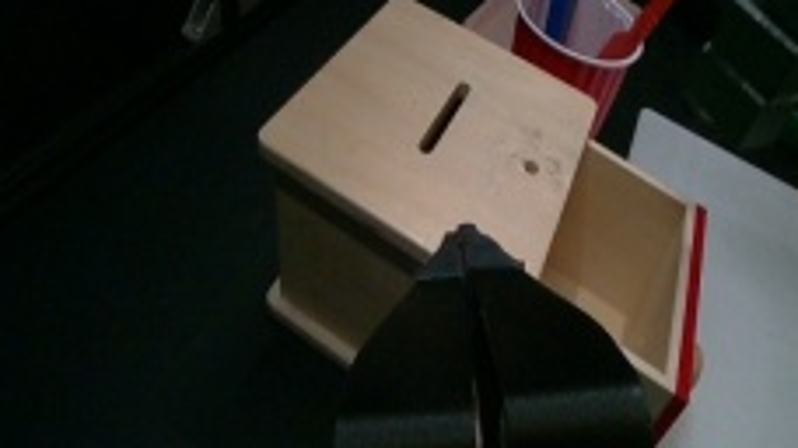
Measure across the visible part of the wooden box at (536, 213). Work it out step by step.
Real size ≈ 20.6 cm
Endpoints: (263, 156), (694, 247)
Size in pixels = √((694 - 263)² + (247 - 156)²) = 441 px
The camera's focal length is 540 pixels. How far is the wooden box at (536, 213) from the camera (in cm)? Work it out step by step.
Distance from the camera = focal length · real size / size in pixels = 540 · 20.6 / 441 = 25.2 cm
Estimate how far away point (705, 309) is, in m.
0.354
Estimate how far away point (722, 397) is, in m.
0.315
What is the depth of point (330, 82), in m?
0.266
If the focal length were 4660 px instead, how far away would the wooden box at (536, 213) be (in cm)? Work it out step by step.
Distance from the camera = focal length · real size / size in pixels = 4660 · 20.6 / 441 = 217.7 cm
